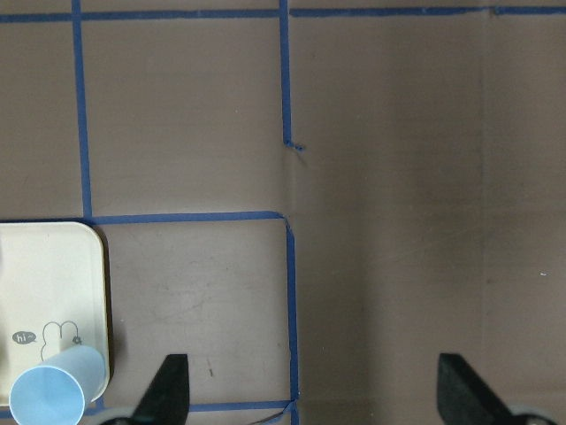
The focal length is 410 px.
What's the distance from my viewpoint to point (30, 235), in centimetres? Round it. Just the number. 49
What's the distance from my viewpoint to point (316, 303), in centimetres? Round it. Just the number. 51
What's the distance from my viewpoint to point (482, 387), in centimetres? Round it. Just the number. 12
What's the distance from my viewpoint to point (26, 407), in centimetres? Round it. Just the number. 43
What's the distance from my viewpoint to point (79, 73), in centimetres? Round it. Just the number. 48
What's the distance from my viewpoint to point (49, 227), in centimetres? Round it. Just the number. 49
